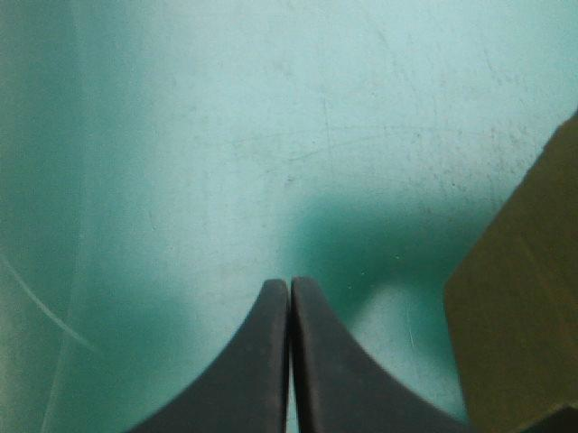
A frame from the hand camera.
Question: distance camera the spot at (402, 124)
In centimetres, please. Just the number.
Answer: 34.1

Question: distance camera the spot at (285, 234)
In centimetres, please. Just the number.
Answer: 29.3

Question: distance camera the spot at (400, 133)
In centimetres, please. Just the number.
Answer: 33.9

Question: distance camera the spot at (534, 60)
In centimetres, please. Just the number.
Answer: 40.0

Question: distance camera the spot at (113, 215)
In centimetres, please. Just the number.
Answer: 26.2

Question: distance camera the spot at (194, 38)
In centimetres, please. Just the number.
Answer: 30.3

